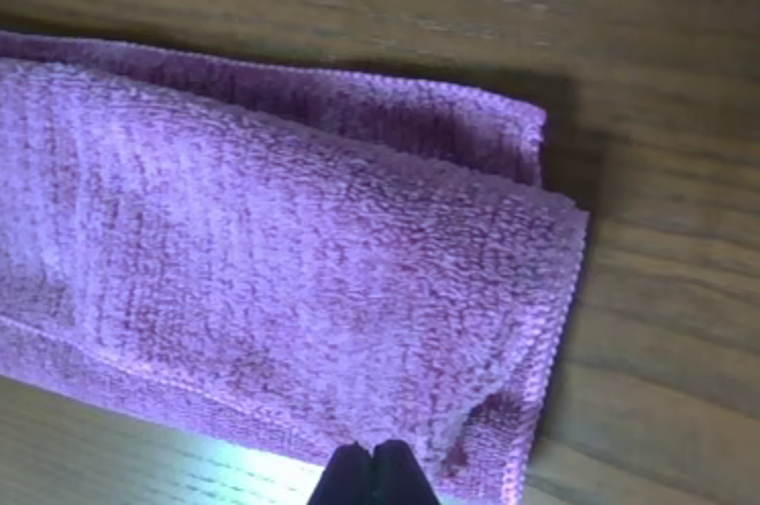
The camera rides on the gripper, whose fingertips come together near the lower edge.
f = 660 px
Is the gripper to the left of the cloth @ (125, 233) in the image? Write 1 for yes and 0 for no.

0

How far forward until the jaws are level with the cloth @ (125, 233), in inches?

3.8 inches

